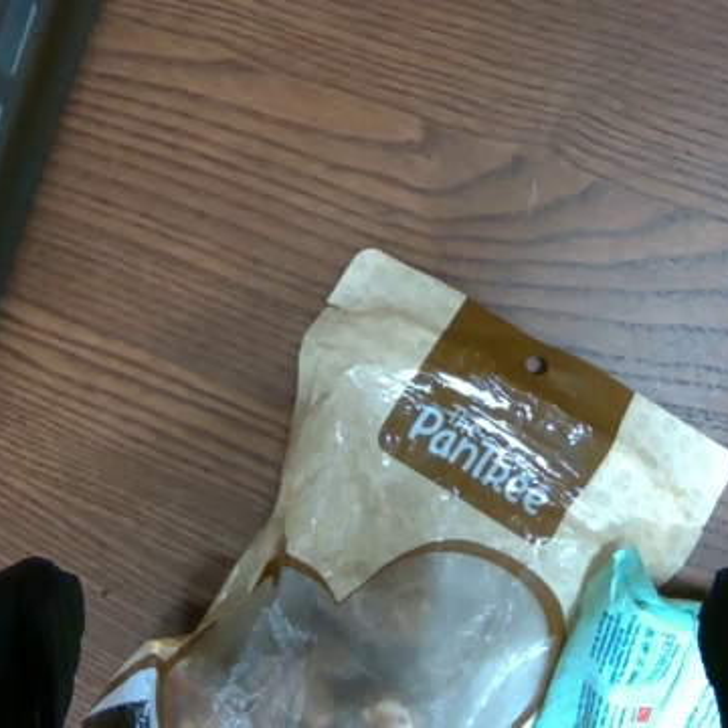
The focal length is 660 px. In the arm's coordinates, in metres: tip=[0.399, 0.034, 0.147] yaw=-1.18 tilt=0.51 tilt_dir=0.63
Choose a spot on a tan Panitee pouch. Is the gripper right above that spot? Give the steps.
Tan Panitee pouch: at (484, 466)
Where the gripper would land: (430, 481)
Offset right in the picture ≈ 0.018 m
Offset up in the picture ≈ 0.006 m
Picture right, in the arm's axes = (cos(yaw), sin(yaw)) = (cos(-1.18), sin(-1.18)) = (0.381, -0.925)
Picture up, in the arm's axes = (-sin(yaw), cos(yaw)) = (0.925, 0.381)
Move = offset right × picture right + offset up × picture up = 0.018 × (0.381, -0.925) + 0.006 × (0.925, 0.381) = (0.012, -0.014) m
Goal = tip + move = (0.399, 0.034) + (0.012, -0.014) = (0.411, 0.020) m
Length of the move = √(0.012² + (-0.014)²) = 0.018 m
Lined up (within 0.02 m)? 0.018 < 0.02, so yes
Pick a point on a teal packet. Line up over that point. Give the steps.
Teal packet: at (631, 680)
Where the gripper would land: (430, 481)
Offset right in the picture ≈ 0.064 m
Offset up in the picture ≈ -0.060 m
Picture right, in the arm's axes = (cos(yaw), sin(yaw)) = (cos(-1.18), sin(-1.18)) = (0.381, -0.925)
Picture up, in the arm's axes = (-sin(yaw), cos(yaw)) = (0.925, 0.381)
Move = offset right × picture right + offset up × picture up = 0.064 × (0.381, -0.925) + (-0.060) × (0.925, 0.381) = (-0.031, -0.082) m
Goal = tip + move = (0.399, 0.034) + (-0.031, -0.082) = (0.368, -0.048) m
Length of the move = √((-0.031)² + (-0.082)²) = 0.088 m
Already lined up (within 0.02 m)? 0.088 ≥ 0.02, so no
